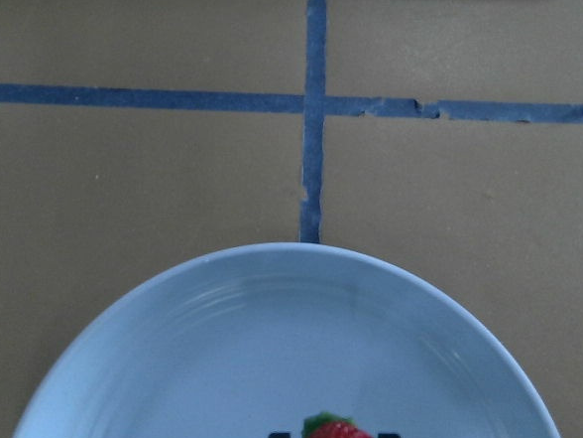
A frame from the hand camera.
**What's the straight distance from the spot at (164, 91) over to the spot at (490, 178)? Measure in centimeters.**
About 15.9 cm apart.

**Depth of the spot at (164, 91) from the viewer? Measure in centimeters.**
I'd say 22.2 cm.

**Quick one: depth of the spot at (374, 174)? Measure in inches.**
Roughly 8.3 in from the viewpoint.

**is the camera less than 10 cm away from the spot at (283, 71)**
no

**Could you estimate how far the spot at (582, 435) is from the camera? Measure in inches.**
7.4 in or so.

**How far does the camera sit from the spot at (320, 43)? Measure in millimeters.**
It's about 225 mm away.

